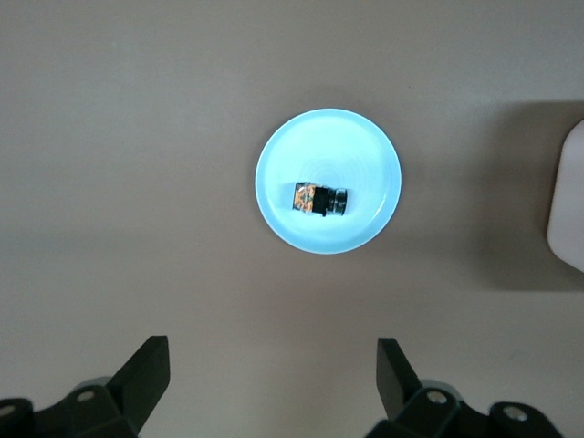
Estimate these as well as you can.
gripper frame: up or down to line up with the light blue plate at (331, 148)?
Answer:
up
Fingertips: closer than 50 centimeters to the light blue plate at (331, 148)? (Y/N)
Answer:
Y
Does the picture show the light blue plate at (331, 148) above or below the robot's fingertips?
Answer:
above
